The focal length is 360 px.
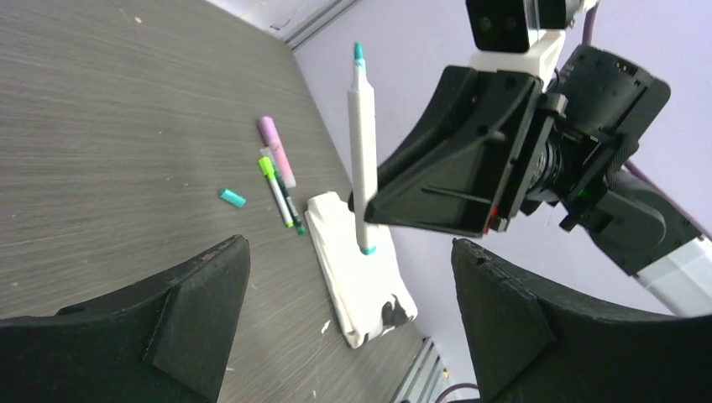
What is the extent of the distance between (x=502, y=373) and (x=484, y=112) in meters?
0.15

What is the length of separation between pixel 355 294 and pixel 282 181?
200mm

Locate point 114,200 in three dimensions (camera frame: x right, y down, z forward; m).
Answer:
(-0.214, -0.003, 0.319)

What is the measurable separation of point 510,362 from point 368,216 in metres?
0.11

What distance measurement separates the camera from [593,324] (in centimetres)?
6.2

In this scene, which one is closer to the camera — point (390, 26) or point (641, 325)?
point (641, 325)

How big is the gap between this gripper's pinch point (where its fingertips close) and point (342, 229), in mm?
435

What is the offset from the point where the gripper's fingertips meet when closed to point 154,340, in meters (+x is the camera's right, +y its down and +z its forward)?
(-0.042, 0.013, -0.070)

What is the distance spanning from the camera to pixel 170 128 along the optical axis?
0.41m

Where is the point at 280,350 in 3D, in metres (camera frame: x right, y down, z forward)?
(-0.085, 0.165, 0.407)

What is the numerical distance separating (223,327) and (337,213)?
0.47 meters

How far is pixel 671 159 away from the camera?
576 millimetres

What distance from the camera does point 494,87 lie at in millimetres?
210

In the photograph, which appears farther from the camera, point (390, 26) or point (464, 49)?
point (390, 26)

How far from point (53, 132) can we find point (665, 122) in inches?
31.64

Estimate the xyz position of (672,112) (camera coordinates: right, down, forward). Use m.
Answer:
(0.504, -0.146, 0.572)

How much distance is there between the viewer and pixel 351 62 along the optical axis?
30.79 inches

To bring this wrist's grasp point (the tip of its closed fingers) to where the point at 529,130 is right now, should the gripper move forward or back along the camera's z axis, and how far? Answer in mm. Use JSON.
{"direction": "forward", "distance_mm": 72}

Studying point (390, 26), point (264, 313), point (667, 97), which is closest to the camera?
point (667, 97)

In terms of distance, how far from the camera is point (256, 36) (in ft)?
2.25

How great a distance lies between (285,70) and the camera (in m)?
0.72

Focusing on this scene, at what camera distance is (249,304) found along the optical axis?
39.9 centimetres

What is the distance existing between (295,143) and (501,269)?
56.3cm

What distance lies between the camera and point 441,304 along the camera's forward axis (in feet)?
2.46

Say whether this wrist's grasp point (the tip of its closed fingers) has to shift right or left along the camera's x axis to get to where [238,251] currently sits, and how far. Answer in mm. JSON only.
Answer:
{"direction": "left", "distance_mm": 42}

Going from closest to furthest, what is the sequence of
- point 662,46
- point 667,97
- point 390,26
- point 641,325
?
point 641,325 < point 667,97 < point 662,46 < point 390,26

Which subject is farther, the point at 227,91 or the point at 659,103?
the point at 227,91
